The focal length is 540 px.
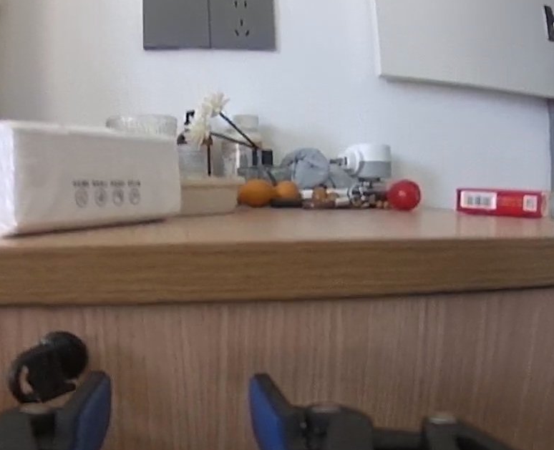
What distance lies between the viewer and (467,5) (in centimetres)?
71.3

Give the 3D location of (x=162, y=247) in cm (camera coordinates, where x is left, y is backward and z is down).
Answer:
(4.6, -21.0, 0.9)

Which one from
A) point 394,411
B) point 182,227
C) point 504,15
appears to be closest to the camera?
point 394,411

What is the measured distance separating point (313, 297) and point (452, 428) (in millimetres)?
136

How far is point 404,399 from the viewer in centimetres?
24.7

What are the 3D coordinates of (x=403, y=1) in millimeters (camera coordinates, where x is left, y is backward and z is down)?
(-188, -692, -316)

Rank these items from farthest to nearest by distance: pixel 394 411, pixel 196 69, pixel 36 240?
pixel 196 69 → pixel 394 411 → pixel 36 240

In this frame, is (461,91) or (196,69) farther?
(461,91)

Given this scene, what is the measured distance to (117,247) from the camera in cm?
20.6

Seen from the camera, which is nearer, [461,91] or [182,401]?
[182,401]

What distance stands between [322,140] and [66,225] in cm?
48.7

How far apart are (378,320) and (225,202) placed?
0.740 feet

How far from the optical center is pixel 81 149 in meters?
0.269

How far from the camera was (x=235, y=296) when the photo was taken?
0.718 feet

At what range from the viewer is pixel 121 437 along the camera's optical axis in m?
0.222

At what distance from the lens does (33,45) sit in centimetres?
60.3

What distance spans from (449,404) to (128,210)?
0.210 meters

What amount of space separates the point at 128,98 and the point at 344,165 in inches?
11.14

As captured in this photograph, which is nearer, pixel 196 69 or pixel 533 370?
pixel 533 370

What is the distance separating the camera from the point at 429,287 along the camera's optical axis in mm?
236

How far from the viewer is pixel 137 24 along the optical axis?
63.5cm

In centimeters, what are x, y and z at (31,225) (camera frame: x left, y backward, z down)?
(11.9, -23.9, -0.1)

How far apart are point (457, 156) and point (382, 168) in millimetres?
169
